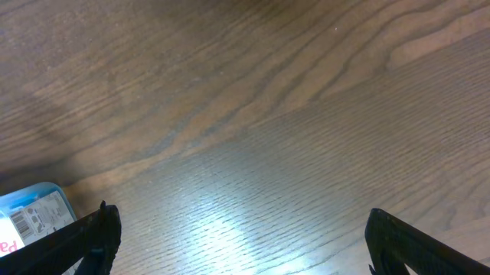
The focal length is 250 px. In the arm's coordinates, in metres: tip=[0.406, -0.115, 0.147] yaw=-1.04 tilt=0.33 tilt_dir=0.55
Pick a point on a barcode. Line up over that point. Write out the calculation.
Barcode: pixel (17, 218)
Going straight down, the gripper lands at: (244, 155)
Gap right in the picture ≈ -0.190 m
Gap up in the picture ≈ -0.046 m
Picture right, in the arm's axes = (cos(yaw), sin(yaw)) = (cos(-1.04), sin(-1.04)) = (0.506, -0.862)
Picture up, in the arm's axes = (-sin(yaw), cos(yaw)) = (0.862, 0.506)
Move = gap right × picture right + gap up × picture up = -0.190 × (0.506, -0.862) + (-0.046) × (0.862, 0.506) = (-0.136, 0.141) m
Target = tip + move = (0.406, -0.115) + (-0.136, 0.141) = (0.270, 0.026) m
Distance to move = √((-0.136)² + 0.141²) = 0.196 m
Already lined up (within 0.02 m)? 0.196 ≥ 0.02, so no
